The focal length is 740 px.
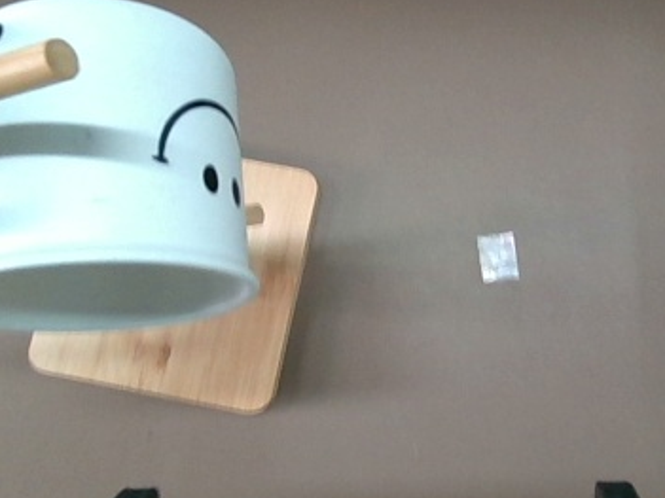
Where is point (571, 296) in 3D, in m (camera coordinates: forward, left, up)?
(0.465, -0.156, -0.031)

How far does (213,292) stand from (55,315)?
55mm

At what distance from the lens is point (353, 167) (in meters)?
0.499

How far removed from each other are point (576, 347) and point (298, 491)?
0.650 feet

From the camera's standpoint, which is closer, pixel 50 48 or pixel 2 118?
pixel 50 48

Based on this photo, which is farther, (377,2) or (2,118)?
(377,2)

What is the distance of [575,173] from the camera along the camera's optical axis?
0.478m

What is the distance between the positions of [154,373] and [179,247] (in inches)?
11.31

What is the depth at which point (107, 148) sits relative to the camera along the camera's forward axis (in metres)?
0.213

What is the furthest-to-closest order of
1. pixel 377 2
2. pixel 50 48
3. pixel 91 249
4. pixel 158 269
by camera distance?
pixel 377 2 > pixel 158 269 > pixel 91 249 > pixel 50 48

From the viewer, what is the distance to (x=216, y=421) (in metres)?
0.484

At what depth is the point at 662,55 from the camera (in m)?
0.481

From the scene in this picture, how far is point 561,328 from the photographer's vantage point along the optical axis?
0.463 m

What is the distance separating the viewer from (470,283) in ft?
1.561

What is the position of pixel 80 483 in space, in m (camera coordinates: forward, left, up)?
(0.490, 0.156, -0.148)

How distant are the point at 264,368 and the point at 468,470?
0.144m

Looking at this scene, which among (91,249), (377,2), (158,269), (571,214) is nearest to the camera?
(91,249)

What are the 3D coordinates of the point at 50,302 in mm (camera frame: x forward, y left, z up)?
(266, 95, -18)

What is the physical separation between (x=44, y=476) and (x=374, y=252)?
0.251 meters

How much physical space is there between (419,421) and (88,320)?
24.9 centimetres

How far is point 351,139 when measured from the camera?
0.502 metres

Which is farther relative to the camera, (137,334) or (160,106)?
(137,334)

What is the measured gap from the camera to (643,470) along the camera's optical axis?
442 millimetres
